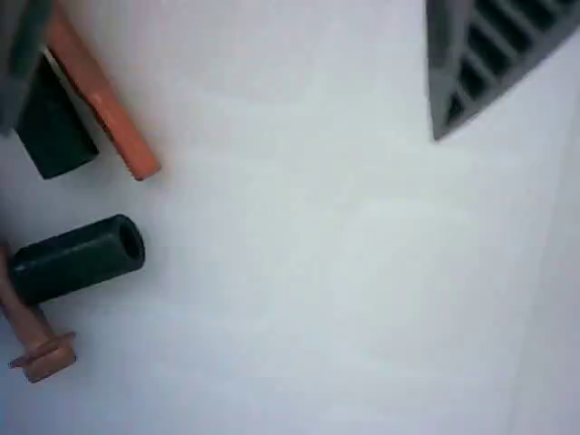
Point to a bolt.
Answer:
(100, 105)

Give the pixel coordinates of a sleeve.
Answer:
(78, 257)

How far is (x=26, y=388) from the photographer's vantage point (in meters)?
0.221
